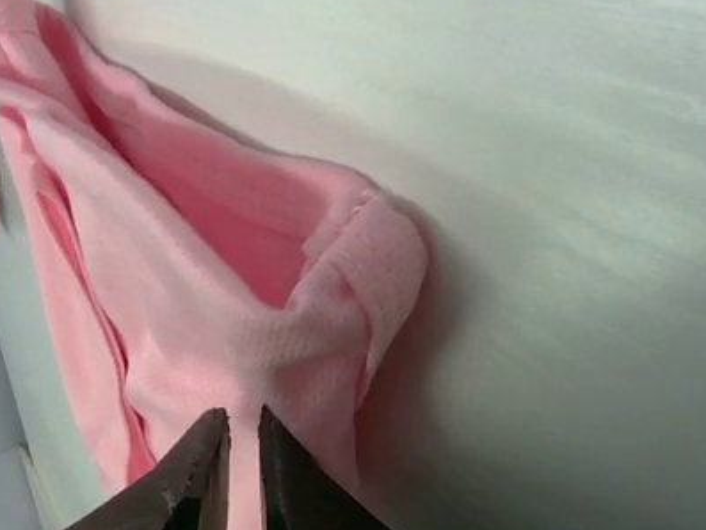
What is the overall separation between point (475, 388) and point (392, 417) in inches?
1.03

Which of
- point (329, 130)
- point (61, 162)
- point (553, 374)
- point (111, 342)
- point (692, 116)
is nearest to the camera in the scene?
point (692, 116)

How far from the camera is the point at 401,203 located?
0.110 m

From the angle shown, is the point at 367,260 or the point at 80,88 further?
the point at 80,88

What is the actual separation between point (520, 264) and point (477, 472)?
1.48 inches

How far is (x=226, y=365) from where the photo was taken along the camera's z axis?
14.5cm

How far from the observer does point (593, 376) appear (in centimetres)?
8.8

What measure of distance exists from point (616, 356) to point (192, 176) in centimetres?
10.5

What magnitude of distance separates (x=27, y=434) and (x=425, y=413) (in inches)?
29.74

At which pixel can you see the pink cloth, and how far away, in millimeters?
(178,251), 148 millimeters

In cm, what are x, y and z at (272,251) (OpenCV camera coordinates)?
(-1.6, -0.3, 14.0)

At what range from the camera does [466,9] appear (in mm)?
90

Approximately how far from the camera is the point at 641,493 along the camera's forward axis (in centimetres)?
8.7

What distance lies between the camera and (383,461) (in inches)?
5.30

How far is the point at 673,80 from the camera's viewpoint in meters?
0.072

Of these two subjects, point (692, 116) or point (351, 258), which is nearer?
point (692, 116)

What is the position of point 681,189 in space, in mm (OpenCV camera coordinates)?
(32, -7, 73)

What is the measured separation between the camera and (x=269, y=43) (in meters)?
0.127
